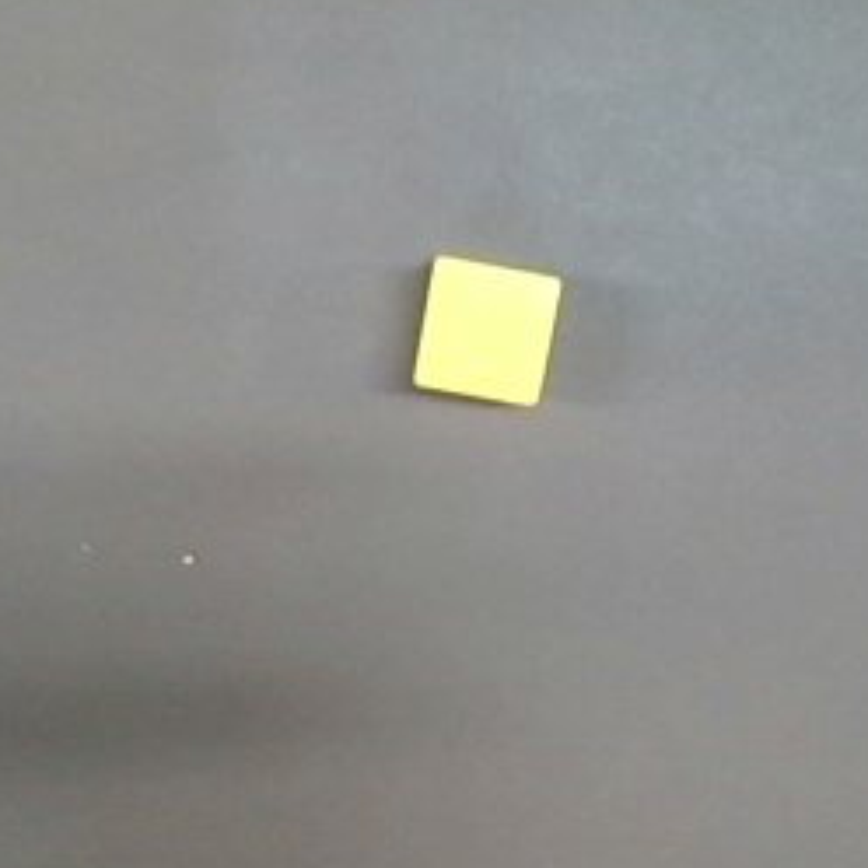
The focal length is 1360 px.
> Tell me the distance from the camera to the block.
52.5 cm
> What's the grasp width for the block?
4.9 cm
